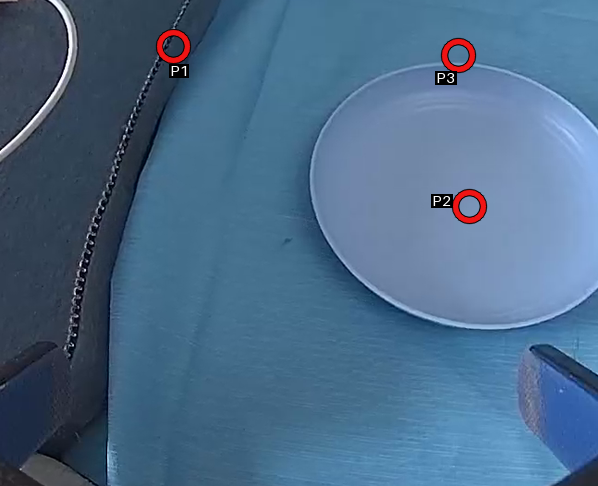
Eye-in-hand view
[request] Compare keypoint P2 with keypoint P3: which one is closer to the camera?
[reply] keypoint P2
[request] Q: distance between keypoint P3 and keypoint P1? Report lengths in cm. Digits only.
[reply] 21.2
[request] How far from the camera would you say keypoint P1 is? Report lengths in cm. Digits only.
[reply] 47.6
